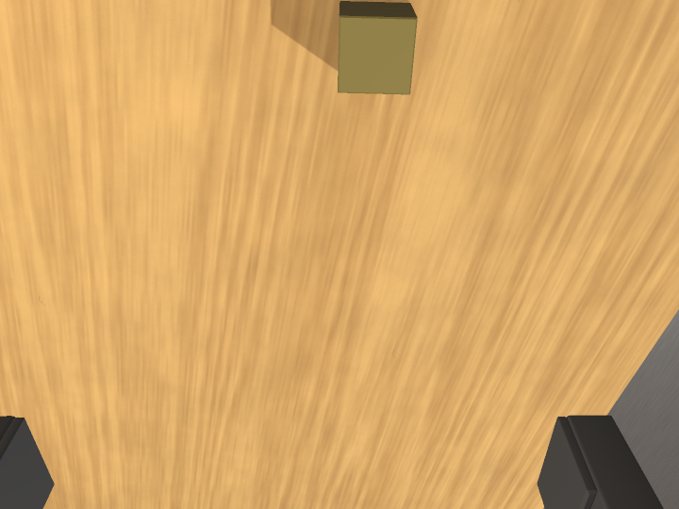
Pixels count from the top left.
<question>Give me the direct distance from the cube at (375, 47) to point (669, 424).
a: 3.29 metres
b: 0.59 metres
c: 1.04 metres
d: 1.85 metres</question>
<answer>d: 1.85 metres</answer>
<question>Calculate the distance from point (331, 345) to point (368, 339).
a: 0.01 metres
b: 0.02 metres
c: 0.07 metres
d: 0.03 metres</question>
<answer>d: 0.03 metres</answer>
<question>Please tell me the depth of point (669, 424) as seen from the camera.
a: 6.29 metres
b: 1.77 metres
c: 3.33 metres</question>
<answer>b: 1.77 metres</answer>
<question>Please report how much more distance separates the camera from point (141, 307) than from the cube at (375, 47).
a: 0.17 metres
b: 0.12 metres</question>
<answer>a: 0.17 metres</answer>
